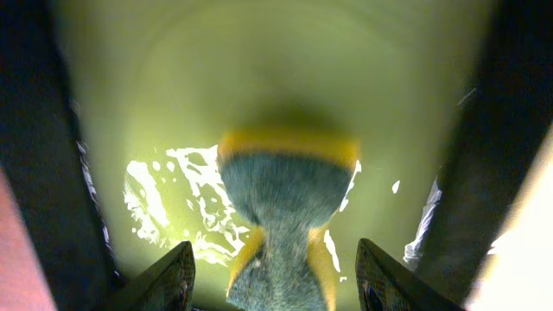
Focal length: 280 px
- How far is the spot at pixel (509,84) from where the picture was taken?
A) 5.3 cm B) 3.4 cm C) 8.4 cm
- C)
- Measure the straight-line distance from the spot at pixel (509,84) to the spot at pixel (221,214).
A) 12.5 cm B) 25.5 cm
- A)
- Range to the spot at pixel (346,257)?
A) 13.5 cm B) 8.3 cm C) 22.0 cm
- A)
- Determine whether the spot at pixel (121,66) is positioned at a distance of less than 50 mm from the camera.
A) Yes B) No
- B)
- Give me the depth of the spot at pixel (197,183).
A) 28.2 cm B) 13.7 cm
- B)
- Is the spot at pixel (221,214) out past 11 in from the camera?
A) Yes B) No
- B)
